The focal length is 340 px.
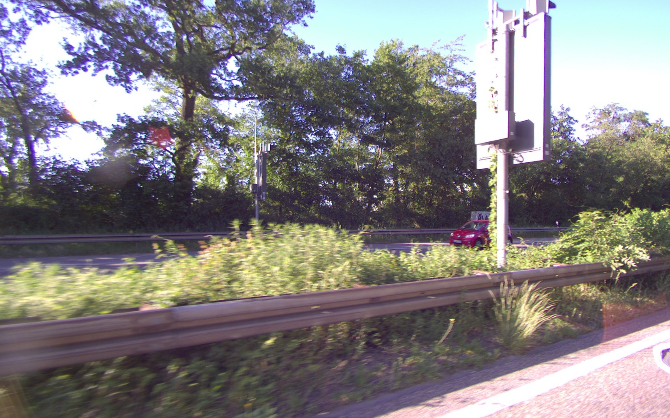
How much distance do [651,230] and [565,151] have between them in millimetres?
26203

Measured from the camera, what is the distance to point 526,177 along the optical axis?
33.5 m

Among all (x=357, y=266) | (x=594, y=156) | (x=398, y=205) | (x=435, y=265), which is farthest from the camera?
(x=594, y=156)

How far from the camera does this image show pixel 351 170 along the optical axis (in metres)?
22.9

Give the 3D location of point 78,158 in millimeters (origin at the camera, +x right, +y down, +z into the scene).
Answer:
(-12780, -2529, 16954)

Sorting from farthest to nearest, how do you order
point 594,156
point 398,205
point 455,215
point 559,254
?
point 594,156 > point 455,215 > point 398,205 > point 559,254

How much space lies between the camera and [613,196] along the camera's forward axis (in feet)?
134

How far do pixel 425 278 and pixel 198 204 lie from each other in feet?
55.0

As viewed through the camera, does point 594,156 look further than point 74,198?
Yes

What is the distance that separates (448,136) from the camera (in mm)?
23974

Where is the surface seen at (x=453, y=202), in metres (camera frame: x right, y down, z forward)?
(9.71, -0.73, 28.68)

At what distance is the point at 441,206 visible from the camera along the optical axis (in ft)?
90.0

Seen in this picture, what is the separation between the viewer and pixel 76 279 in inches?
337

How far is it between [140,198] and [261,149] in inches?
255

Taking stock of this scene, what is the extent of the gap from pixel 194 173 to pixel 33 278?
11128 mm

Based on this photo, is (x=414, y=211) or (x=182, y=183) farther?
(x=414, y=211)

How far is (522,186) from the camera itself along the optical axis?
32.7 m

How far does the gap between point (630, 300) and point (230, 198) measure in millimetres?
17648

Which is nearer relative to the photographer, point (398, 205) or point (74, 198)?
point (74, 198)

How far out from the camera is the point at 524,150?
5776 millimetres

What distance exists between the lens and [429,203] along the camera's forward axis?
87.7 ft

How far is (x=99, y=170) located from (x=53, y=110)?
305 cm

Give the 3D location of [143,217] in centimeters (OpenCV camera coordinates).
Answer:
(-983, 30, 1739)
